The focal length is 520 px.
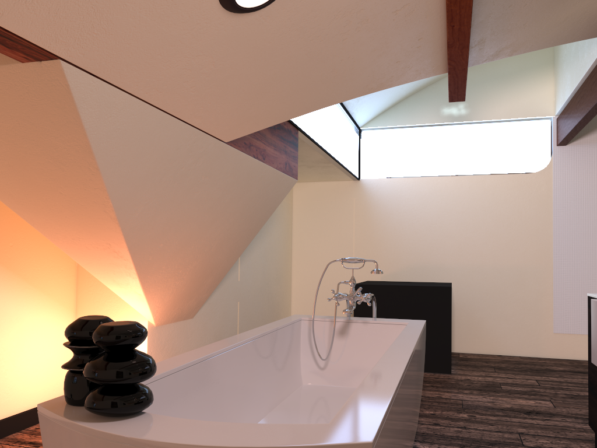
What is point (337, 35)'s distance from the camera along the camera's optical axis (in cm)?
205

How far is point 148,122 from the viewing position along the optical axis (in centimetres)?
192

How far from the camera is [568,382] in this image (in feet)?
14.0

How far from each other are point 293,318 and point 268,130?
43.9 inches

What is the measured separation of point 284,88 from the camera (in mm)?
2260

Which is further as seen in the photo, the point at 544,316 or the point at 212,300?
the point at 544,316

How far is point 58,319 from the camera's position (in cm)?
327

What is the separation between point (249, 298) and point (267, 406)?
2.50 m

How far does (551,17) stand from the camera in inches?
109

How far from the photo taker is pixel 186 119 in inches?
82.0

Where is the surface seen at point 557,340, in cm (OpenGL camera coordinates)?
(267, -98, -532)

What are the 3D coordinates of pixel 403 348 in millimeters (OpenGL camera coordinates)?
(416, -413, -2055)

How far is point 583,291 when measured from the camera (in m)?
5.25

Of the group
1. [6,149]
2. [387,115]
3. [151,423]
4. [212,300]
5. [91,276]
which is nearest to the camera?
[151,423]

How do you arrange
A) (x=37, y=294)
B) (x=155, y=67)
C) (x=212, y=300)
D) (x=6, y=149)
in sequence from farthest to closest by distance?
(x=212, y=300) > (x=37, y=294) > (x=6, y=149) > (x=155, y=67)

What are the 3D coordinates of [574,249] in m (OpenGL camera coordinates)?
(2.82, -0.05, -5.28)

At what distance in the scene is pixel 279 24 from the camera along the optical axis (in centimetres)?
180

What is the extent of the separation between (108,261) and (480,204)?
421 cm

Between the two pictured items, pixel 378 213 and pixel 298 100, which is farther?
pixel 378 213

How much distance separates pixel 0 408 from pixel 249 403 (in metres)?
1.59

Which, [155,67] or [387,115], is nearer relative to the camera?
[155,67]

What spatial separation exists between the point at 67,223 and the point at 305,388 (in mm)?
1500

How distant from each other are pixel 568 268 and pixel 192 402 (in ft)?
15.5
